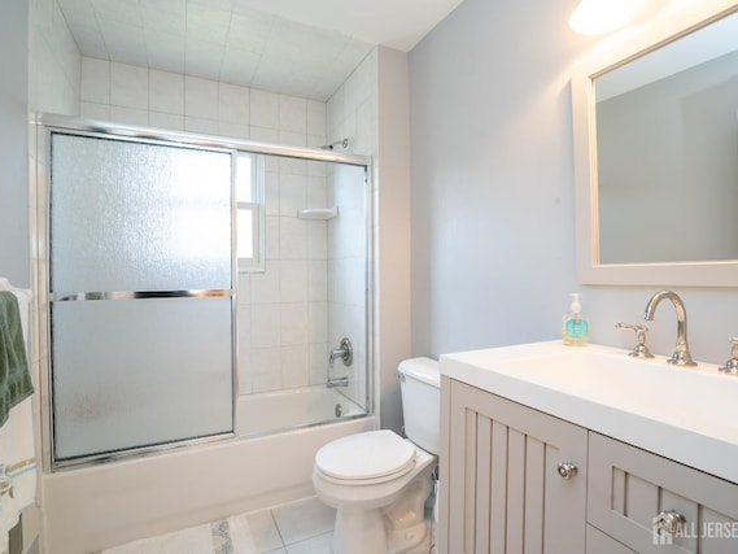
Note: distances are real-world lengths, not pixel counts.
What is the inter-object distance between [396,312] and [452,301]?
0.40 metres

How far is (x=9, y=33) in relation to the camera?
1.21 metres

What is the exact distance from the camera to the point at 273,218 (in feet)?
8.74

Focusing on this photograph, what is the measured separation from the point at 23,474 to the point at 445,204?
1820 mm

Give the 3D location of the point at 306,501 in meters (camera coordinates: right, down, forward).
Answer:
(-0.32, 1.15, 1.90)

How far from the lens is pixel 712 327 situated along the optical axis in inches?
35.9

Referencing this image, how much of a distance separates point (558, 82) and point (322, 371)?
2278mm

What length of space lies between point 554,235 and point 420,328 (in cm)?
94

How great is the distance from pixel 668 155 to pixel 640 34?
1.17 feet

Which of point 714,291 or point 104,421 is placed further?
point 104,421

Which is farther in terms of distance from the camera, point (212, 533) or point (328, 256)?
point (328, 256)

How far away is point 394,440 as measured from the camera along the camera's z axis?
1646mm

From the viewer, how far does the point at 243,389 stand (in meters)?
2.58

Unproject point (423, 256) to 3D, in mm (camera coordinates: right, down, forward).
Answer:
(300, -114, 2019)

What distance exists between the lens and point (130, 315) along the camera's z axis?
1.63 metres

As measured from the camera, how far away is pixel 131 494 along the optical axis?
1.60 m

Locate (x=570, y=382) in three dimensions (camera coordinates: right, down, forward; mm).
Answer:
(582, 304, 1061)

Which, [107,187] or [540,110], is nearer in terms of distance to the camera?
[540,110]

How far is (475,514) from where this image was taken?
935 mm

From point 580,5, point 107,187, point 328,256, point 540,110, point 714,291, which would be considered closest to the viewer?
point 714,291

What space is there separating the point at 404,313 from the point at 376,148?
0.95m

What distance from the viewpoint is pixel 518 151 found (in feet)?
4.70

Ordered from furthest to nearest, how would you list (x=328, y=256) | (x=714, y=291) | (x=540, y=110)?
(x=328, y=256) > (x=540, y=110) > (x=714, y=291)
